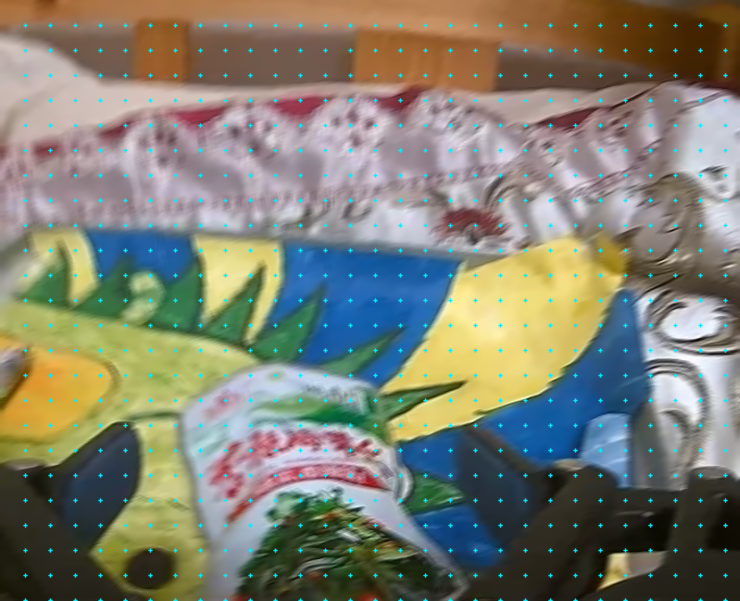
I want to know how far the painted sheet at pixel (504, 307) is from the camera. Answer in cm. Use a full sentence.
The painted sheet at pixel (504, 307) sits 31.9 cm from the camera.
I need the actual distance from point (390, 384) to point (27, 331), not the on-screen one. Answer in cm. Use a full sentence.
The estimated distance from point (27, 331) to point (390, 384) is 20.7 cm.
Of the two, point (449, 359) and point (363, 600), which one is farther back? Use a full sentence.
Comparing point (449, 359) with point (363, 600), the object at greater depth is point (449, 359).
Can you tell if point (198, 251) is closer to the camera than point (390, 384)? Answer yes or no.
No
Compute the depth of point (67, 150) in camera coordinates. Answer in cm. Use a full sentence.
Point (67, 150) has a depth from the camera of 43.9 cm.
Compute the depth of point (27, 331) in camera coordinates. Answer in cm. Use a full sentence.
The camera is separated from point (27, 331) by 32.7 cm.
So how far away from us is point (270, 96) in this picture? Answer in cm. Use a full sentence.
Point (270, 96) lies at roughly 44.2 cm from the camera.
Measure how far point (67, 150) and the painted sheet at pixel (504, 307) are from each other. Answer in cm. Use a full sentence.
Measured in 3D, the distance from point (67, 150) to the painted sheet at pixel (504, 307) is 34.2 cm.
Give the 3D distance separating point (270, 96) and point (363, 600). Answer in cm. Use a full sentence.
The direct distance between point (270, 96) and point (363, 600) works out to 36.8 cm.
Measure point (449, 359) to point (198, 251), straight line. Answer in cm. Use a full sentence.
The actual distance between point (449, 359) and point (198, 251) is close to 15.9 cm.
